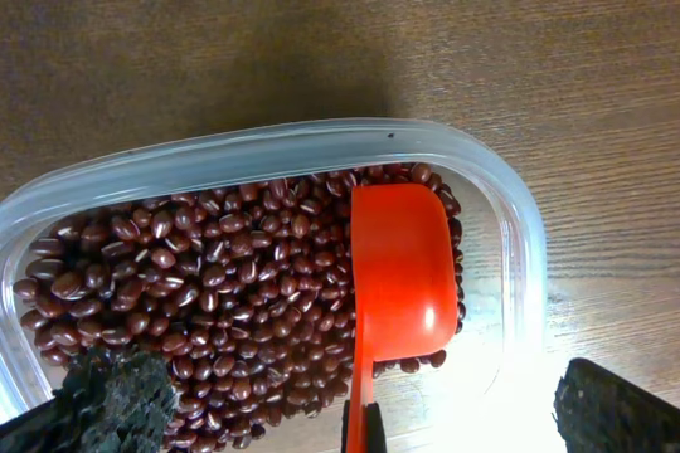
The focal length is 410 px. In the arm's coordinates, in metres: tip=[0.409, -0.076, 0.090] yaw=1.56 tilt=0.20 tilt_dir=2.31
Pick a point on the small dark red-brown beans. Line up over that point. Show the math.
Small dark red-brown beans: at (209, 290)
Where the gripper would land: (348, 280)
Gap right in the image: about -0.044 m
Gap up in the image: about 0.004 m
Image right, in the arm's axes = (cos(yaw), sin(yaw)) = (cos(1.56), sin(1.56)) = (0.011, 1.000)
Image up, in the arm's axes = (-sin(yaw), cos(yaw)) = (-1.000, 0.011)
Move = gap right * image right + gap up * image up = -0.044 * (0.011, 1.000) + 0.004 * (-1.000, 0.011) = (-0.004, -0.044) m
New position = tip + move = (0.409, -0.076) + (-0.004, -0.044) = (0.405, -0.120) m
Length of the move = sqrt((-0.004)^2 + (-0.044)^2) = 0.044 m
Lined up already (within 0.02 m)? 0.044 >= 0.02, so no
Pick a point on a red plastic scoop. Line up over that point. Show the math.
Red plastic scoop: at (403, 272)
Where the gripper would land: (348, 280)
Gap right in the image: about 0.015 m
Gap up in the image: about 0.012 m
Image right, in the arm's axes = (cos(yaw), sin(yaw)) = (cos(1.56), sin(1.56)) = (0.011, 1.000)
Image up, in the arm's axes = (-sin(yaw), cos(yaw)) = (-1.000, 0.011)
Move = gap right * image right + gap up * image up = 0.015 * (0.011, 1.000) + 0.012 * (-1.000, 0.011) = (-0.012, 0.015) m
New position = tip + move = (0.409, -0.076) + (-0.012, 0.015) = (0.397, -0.061) m
Length of the move = sqrt((-0.012)^2 + 0.015^2) = 0.019 m
Lined up already (within 0.02 m)? 0.019 < 0.02, so yes
